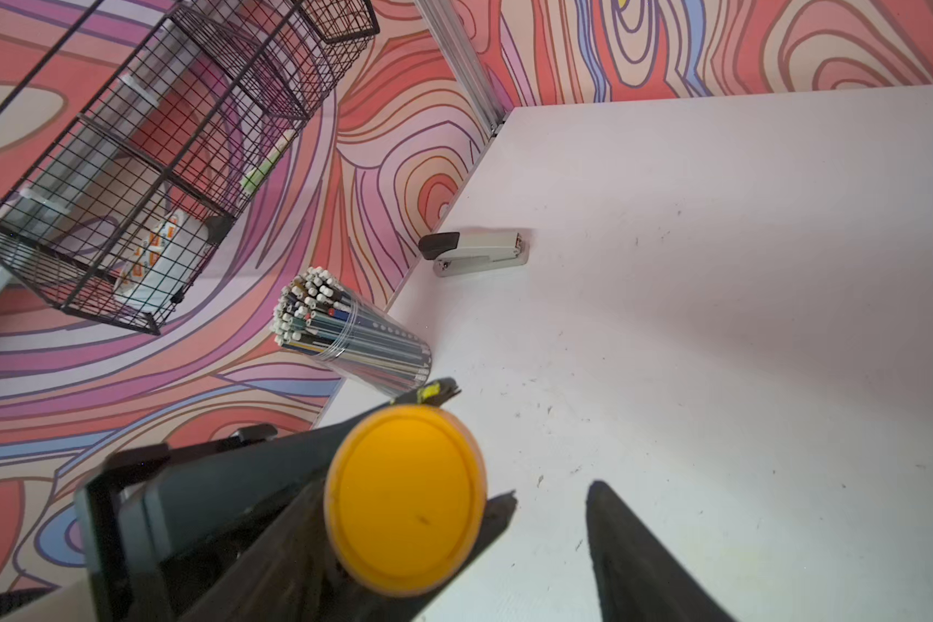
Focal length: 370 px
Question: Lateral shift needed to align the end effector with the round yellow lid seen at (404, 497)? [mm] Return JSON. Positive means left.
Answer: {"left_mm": 12}

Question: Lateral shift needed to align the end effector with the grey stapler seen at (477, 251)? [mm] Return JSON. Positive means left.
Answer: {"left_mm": -20}

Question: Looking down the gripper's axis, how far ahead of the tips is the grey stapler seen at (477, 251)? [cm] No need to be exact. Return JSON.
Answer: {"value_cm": 40}

